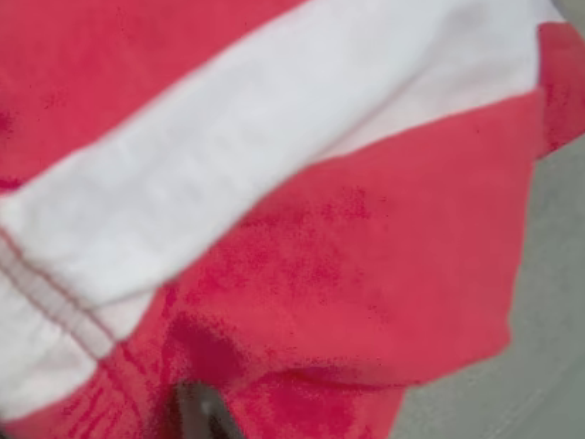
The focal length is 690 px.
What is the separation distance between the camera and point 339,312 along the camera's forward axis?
0.124m

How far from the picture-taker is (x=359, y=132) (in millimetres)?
126

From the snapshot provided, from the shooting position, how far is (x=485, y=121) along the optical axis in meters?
0.144

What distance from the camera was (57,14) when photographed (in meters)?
0.097

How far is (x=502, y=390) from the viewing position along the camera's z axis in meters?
0.230

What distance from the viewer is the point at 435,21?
131mm

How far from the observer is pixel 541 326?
25.7 cm

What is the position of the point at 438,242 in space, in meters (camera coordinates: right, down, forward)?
(0.025, 0.005, 0.136)

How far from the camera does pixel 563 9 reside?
0.355 m

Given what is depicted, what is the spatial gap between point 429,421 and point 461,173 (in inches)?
3.53

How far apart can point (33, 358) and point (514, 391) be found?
0.610 feet

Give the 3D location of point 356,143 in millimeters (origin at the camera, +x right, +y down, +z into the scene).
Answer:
(10, -12, 126)

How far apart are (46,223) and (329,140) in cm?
4.9

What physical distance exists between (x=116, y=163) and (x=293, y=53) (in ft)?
0.110

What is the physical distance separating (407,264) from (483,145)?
2.9cm

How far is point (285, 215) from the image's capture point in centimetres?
12.1

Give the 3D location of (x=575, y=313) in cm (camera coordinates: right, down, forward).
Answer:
(9.8, 3.5, 27.4)
